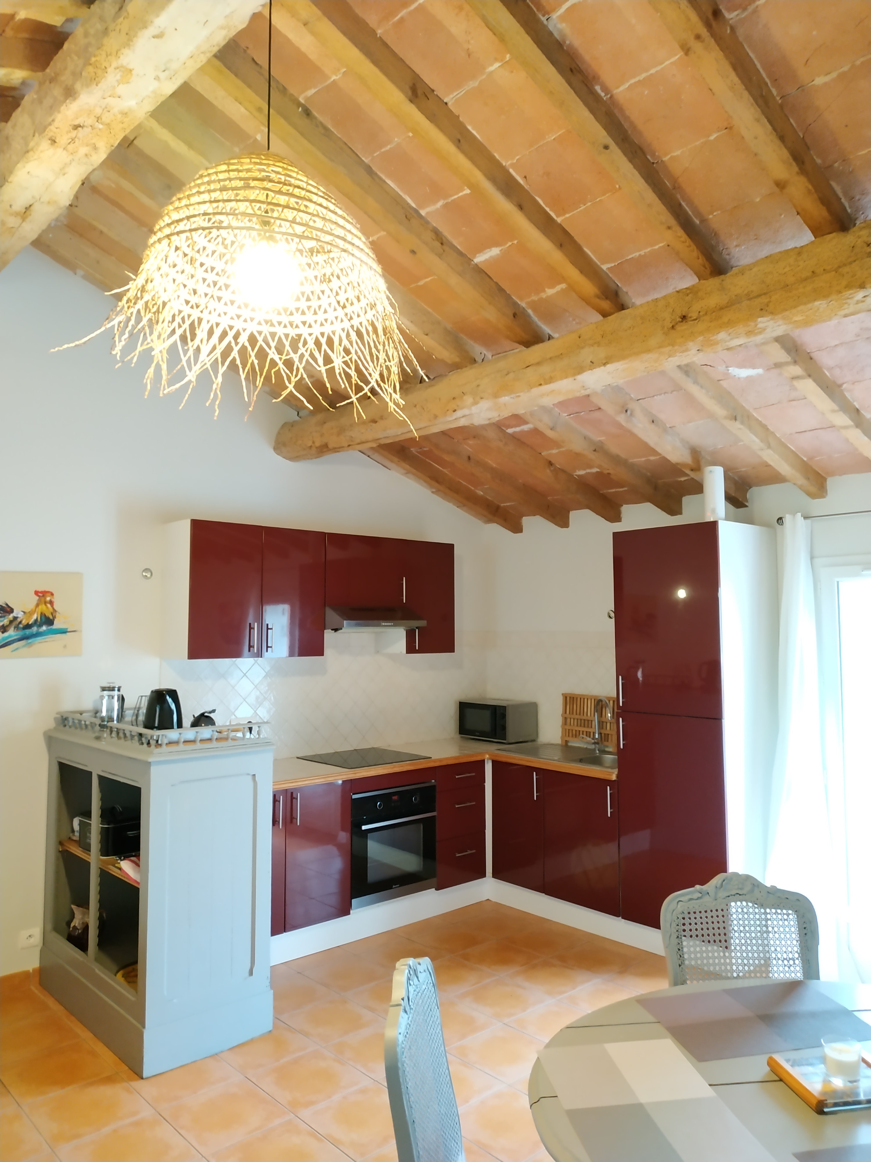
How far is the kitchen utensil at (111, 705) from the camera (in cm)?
376.1
